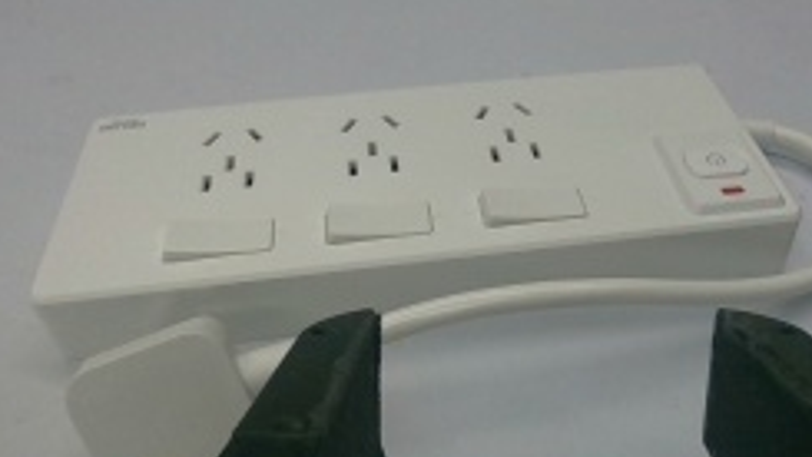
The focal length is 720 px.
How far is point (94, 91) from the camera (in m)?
0.30
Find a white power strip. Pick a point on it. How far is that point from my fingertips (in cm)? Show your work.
Where the fingertips would meet: at (536, 362), depth ≈ 11.2 cm
White power strip: at (273, 213), depth ≈ 20.8 cm
Ahead = object depth − fingertip depth = 20.8 − 11.2 = 9.6 cm
Right of the fingertips ≈ -6.8 cm
Down from the fingertips ≈ -3.7 cm
Distance = √(ahead² + right² + down²) = √(9.6² + (-6.8)² + (-3.7)²) = 12.3 cm
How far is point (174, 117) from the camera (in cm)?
24.1
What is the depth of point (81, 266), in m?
0.19
